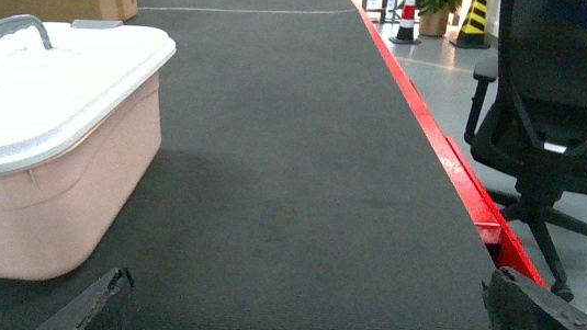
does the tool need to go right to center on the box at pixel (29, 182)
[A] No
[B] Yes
[A] No
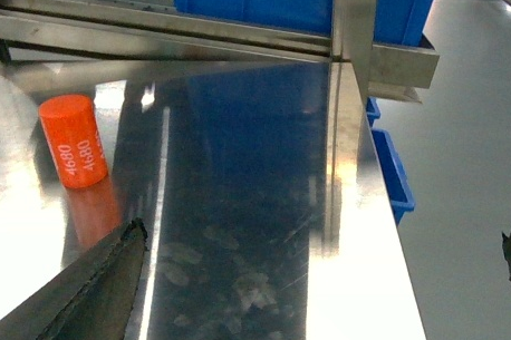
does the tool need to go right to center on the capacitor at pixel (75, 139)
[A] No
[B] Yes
[A] No
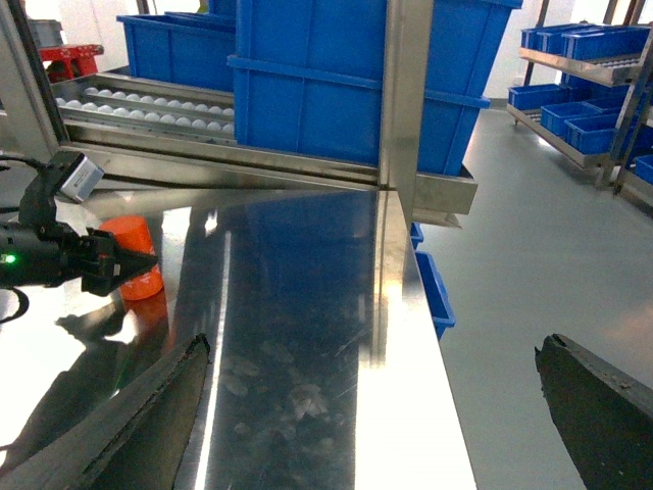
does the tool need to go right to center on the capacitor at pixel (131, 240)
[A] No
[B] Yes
[A] No
